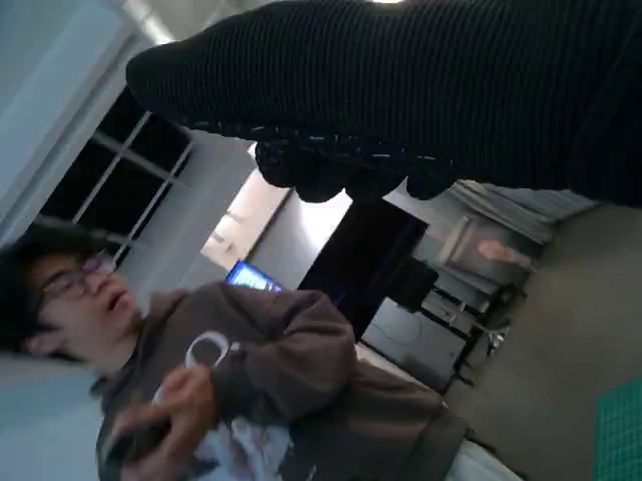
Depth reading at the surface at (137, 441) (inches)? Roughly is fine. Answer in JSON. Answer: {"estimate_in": 17}
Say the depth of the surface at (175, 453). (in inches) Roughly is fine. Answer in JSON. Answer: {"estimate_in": 17}
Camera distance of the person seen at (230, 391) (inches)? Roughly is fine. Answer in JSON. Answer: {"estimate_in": 21}
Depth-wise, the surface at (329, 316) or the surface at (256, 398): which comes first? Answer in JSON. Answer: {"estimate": "surface at (256, 398)"}
